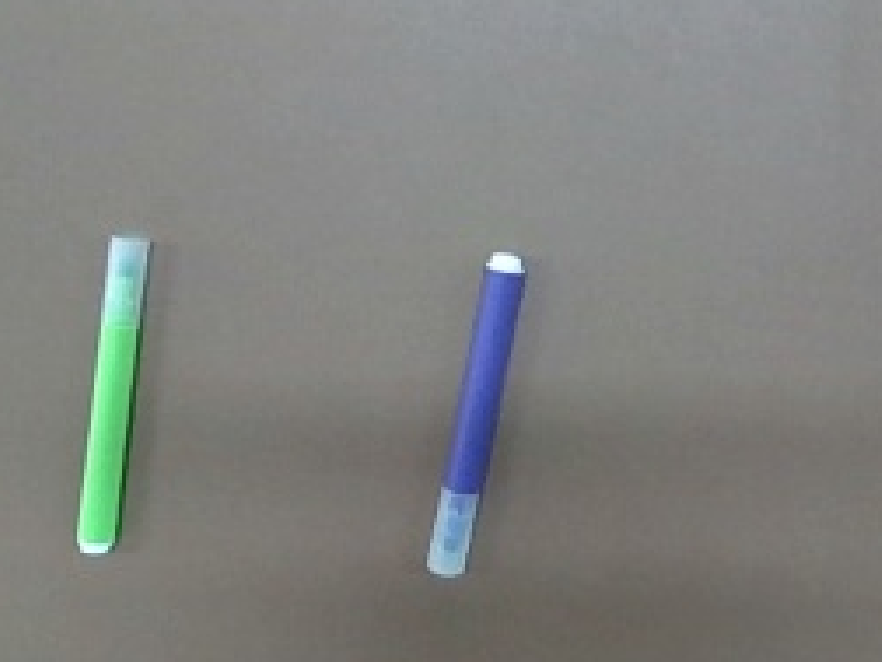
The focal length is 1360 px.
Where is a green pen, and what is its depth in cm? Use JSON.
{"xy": [110, 397], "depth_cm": 55.1}
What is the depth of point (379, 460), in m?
0.56
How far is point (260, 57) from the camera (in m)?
0.54
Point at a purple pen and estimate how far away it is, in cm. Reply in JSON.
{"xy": [484, 415], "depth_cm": 54.3}
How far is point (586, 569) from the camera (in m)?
0.56
